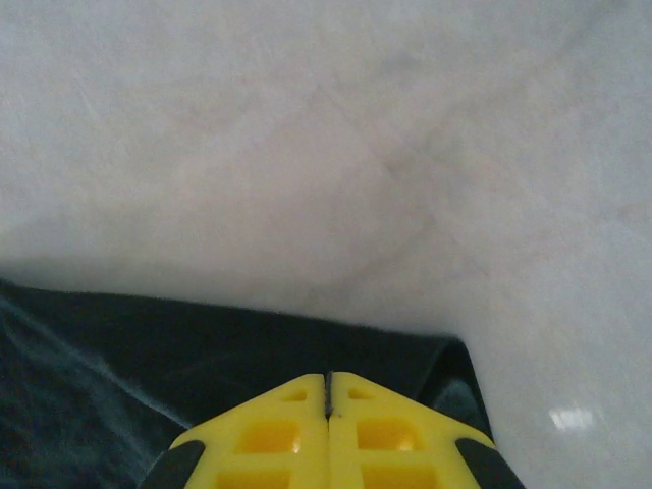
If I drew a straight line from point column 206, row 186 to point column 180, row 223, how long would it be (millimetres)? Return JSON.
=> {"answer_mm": 19}
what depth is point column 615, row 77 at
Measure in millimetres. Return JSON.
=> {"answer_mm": 118}
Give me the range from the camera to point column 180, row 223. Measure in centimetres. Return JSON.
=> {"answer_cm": 16}
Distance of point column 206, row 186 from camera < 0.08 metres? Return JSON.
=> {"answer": false}
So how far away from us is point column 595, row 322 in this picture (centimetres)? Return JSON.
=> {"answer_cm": 13}
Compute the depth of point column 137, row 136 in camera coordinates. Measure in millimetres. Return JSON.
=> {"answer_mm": 156}
